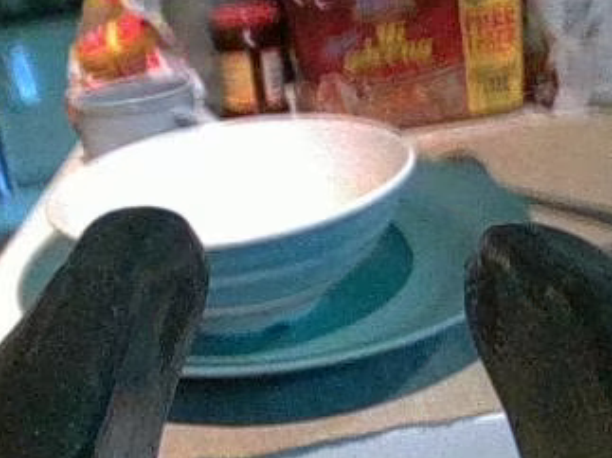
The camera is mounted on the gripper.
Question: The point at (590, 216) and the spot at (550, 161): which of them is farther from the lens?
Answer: the spot at (550, 161)

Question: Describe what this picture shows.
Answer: A bowl with a white inside and a blue outside sits on a teal plate between two dark gripper fingers, with a cup, a jar and colourful packaging behind it.

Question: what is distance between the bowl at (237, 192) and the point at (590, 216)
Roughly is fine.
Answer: 18 cm

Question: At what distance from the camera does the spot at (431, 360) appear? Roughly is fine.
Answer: 30 cm

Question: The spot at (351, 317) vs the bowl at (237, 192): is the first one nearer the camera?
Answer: yes

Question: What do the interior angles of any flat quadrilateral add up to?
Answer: They add up to 360 degrees.

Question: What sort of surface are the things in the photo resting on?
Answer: They are on a light beige surface that looks like a tabletop or counter.

